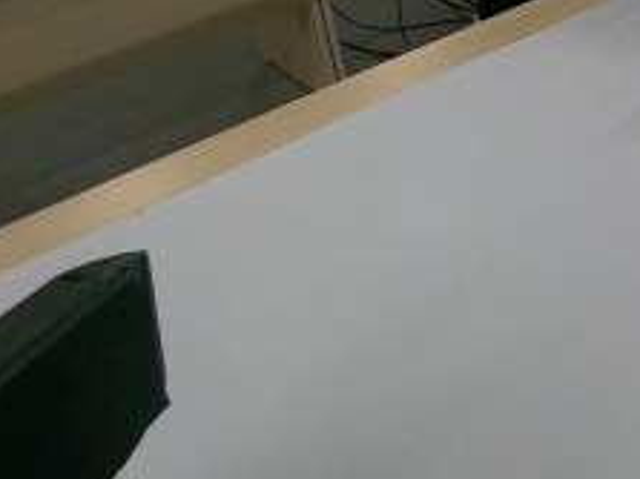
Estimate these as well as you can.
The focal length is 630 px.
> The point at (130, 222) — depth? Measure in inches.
Roughly 16.1 inches
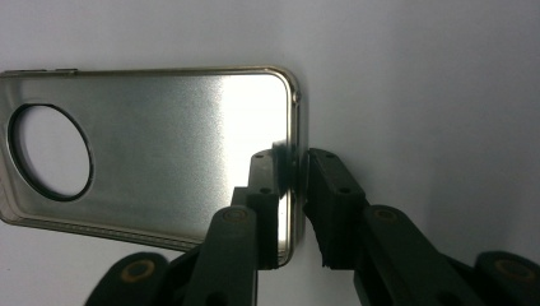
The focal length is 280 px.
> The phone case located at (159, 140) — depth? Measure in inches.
Roughly 4.4 inches
